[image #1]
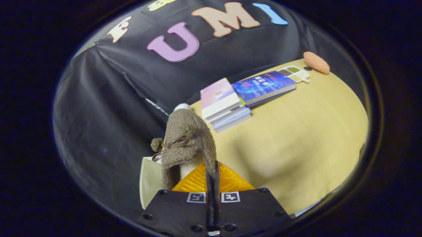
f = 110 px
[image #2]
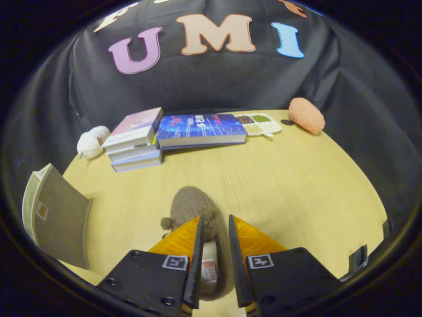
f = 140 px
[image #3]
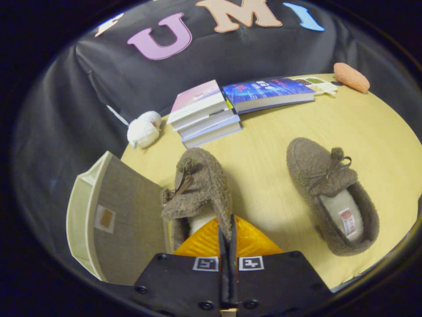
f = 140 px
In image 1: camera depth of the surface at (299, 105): 32.9 cm
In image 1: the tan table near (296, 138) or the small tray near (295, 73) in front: the tan table
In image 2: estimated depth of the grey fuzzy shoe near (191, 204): 22.2 cm
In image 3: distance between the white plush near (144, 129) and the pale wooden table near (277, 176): 45.5 cm
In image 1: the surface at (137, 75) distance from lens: 56.9 cm
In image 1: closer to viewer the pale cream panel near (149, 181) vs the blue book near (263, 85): the pale cream panel
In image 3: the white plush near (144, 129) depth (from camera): 47.0 cm
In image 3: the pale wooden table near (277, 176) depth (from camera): 23.9 cm
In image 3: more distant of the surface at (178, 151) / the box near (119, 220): the surface at (178, 151)
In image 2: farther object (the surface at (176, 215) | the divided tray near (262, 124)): the divided tray near (262, 124)
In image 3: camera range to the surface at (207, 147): 38.0 cm
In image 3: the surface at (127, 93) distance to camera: 62.4 cm
